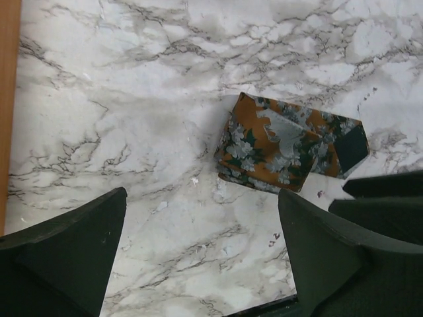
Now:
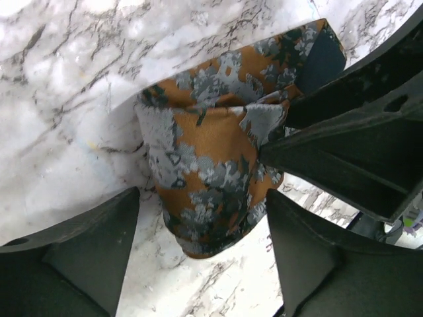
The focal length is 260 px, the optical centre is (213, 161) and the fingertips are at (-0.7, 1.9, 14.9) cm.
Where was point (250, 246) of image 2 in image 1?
[262, 230]
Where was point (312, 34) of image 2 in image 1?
[351, 124]
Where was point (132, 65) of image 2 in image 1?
[261, 86]
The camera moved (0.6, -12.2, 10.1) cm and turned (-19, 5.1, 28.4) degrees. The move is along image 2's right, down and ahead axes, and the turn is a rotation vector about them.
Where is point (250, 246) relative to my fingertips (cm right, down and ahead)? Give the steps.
In image 1: (262, 230)
Lens distortion: small
Corrected for the turn = (262, 230) rotated by (19, -5.1, -28.4) degrees = (244, 120)
Parallax in y = 120 - 246 = -126 px
Pixels from centre = 120 - 161 = -41 px
Depth = (focal length · move down - pixels from centre · move ahead) / parallax = (260 · (-12.2) - (-41) · 10.1) / (-126) = (-3172 - (-414.1)) / (-126) = -2757.9 / (-126) = 21.9 cm
Right of the camera = (x - centre x) · depth / focal length = (250 - 213) · 21.9 / 260 = 3.1 cm
Down from the camera = (y - centre y) · depth / focal length = (246 - 161) · 21.9 / 260 = 7.2 cm
Offset = (right, down, depth) - fingertips = (3.1, 7.2, 21.9) - (-0.7, 1.9, 14.9) = (3.8, 5.3, 7.0) cm
Would the fingertips close on that exact spot? no
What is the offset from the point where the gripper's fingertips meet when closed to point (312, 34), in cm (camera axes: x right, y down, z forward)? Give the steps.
In image 1: (351, 124)
Lens distortion: small
Corrected for the turn = (351, 124) rotated by (19, -5.1, -28.4) degrees = (282, -31)
Parallax in y = -31 - 34 = -65 px
Pixels from centre = -31 - 161 = -192 px
Depth = (focal length · move down - pixels from centre · move ahead) / parallax = (260 · (-12.2) - (-192) · 10.1) / (-65) = (-3172 - (-1939.2)) / (-65) = -1232.8 / (-65) = 19.0 cm
Right of the camera ≈ 7.3 cm
Down from the camera ≈ -9.4 cm
Offset = (right, down, depth) - fingertips = (7.3, -9.4, 19.0) - (-0.7, 1.9, 14.9) = (8.0, -11.3, 4.1) cm
Would the fingertips close on that exact spot? no
